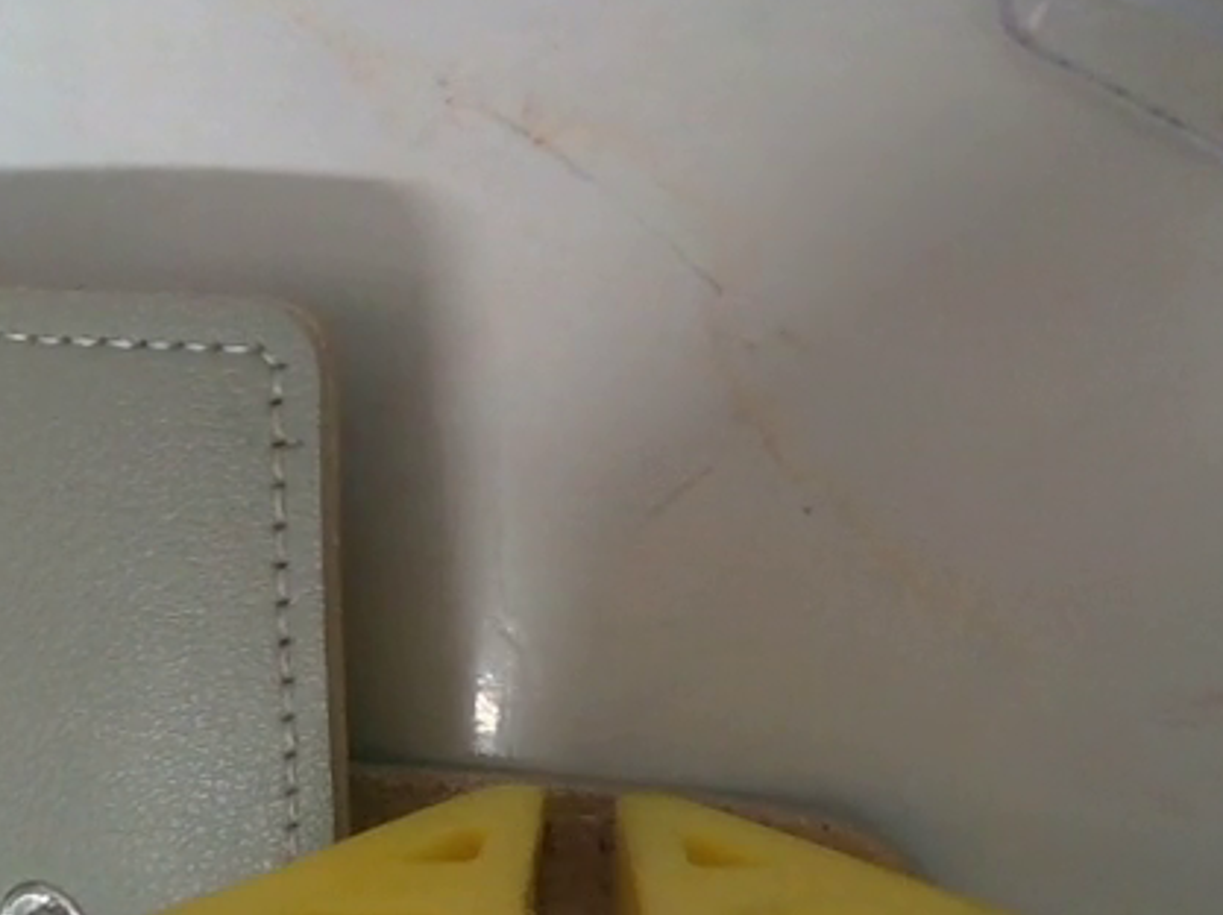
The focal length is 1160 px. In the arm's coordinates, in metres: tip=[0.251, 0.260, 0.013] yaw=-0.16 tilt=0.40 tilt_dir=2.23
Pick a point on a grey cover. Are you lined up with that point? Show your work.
Grey cover: pixel (4, 532)
Going straight down, the gripper lands at: (585, 840)
Gap right in the image ≈ -0.048 m
Gap up in the image ≈ 0.024 m
Image right, in the arm's axes = (cos(yaw), sin(yaw)) = (cos(-0.16), sin(-0.16)) = (0.987, -0.159)
Image up, in the arm's axes = (-sin(yaw), cos(yaw)) = (0.159, 0.987)
Move = gap right × image right + gap up × image up = -0.048 × (0.987, -0.159) + 0.024 × (0.159, 0.987) = (-0.044, 0.031) m
Goal = tip + move = (0.251, 0.260) + (-0.044, 0.031) = (0.207, 0.291) m
Distance to move = √((-0.044)² + 0.031²) = 0.054 m
Lined up (within 0.02 m)? 0.054 ≥ 0.02, so no
